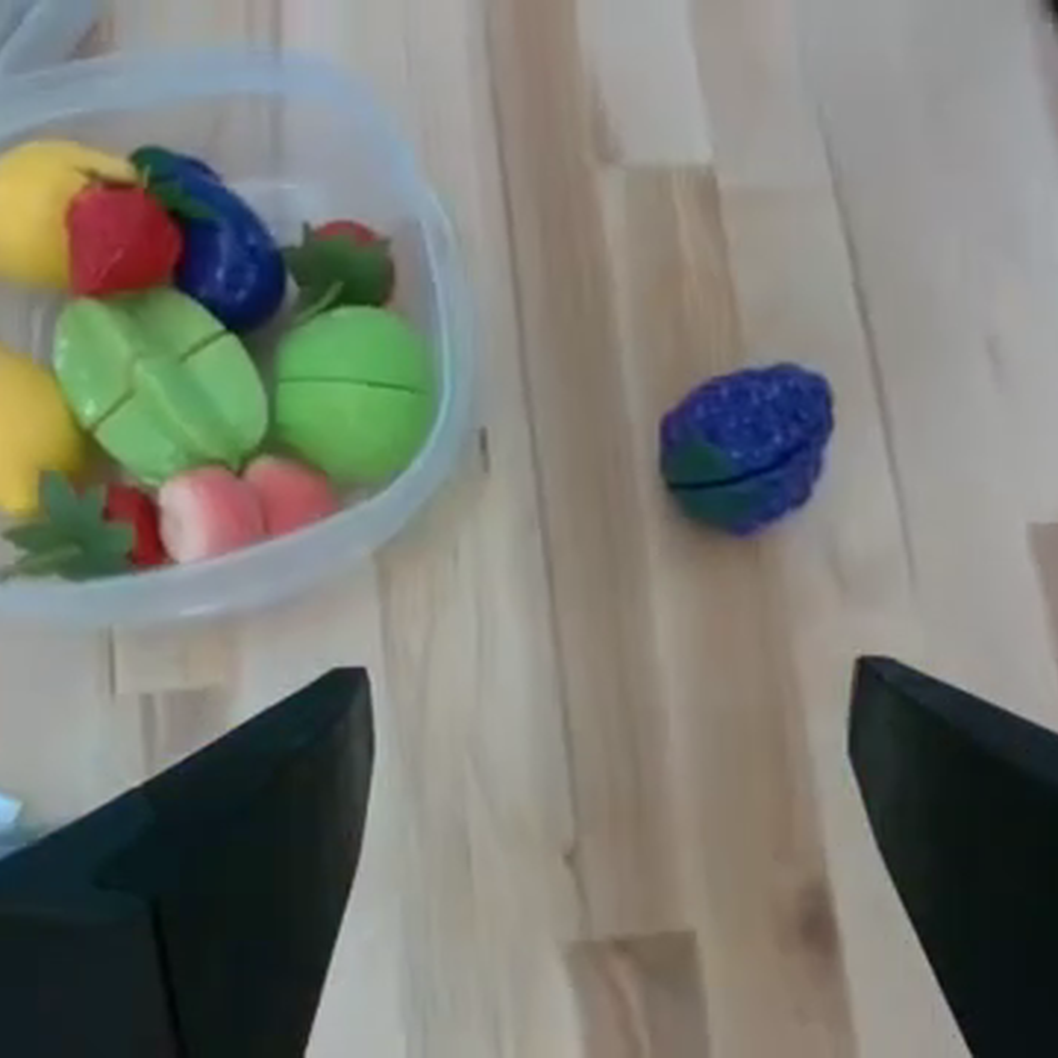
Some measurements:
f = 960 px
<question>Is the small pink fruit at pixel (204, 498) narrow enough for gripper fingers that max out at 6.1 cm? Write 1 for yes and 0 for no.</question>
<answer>1</answer>
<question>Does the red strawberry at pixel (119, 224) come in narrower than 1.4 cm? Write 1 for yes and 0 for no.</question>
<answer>0</answer>
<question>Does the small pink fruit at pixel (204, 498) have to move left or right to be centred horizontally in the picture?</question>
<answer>right</answer>
